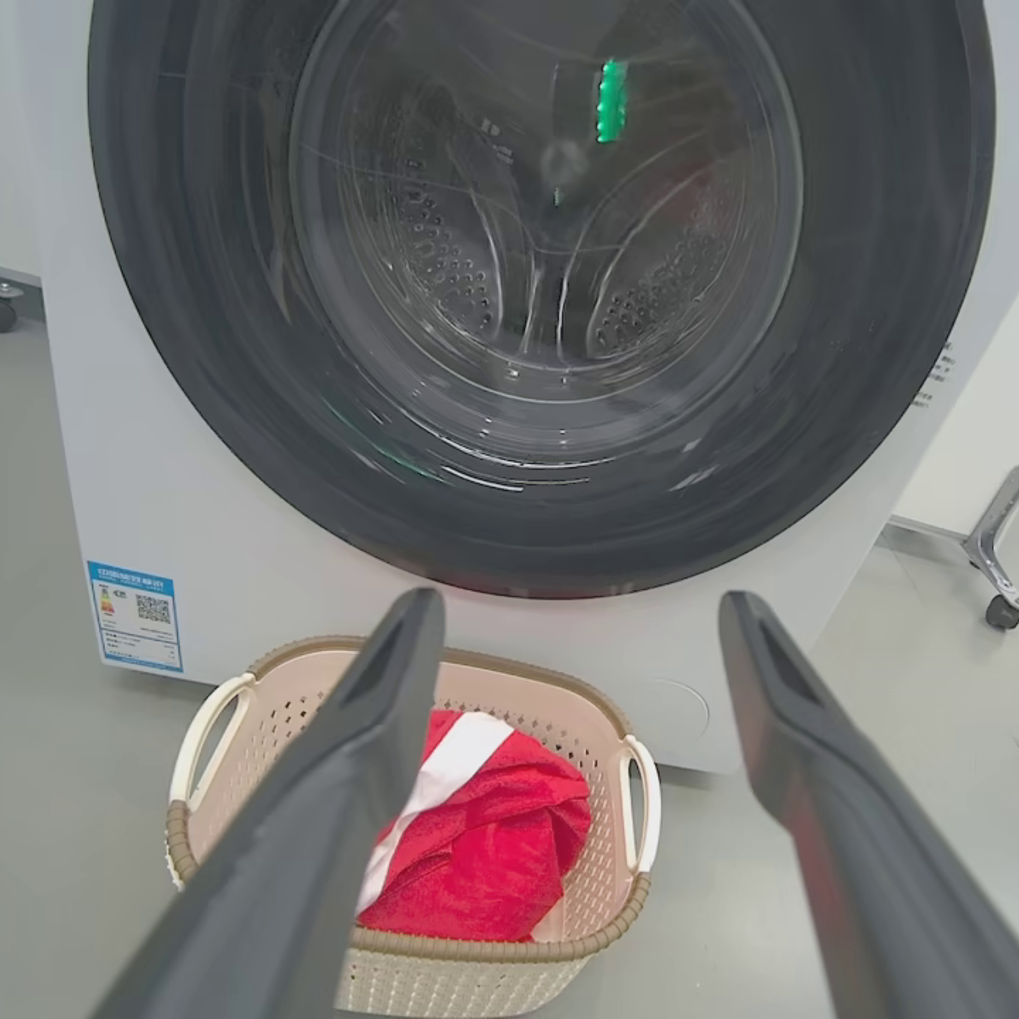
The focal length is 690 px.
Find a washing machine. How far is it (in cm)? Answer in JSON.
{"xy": [154, 511], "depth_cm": 50.2}
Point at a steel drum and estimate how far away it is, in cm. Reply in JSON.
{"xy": [537, 269], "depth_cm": 44.8}
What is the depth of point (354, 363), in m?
0.434
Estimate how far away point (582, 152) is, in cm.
40.8
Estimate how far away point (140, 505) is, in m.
0.499
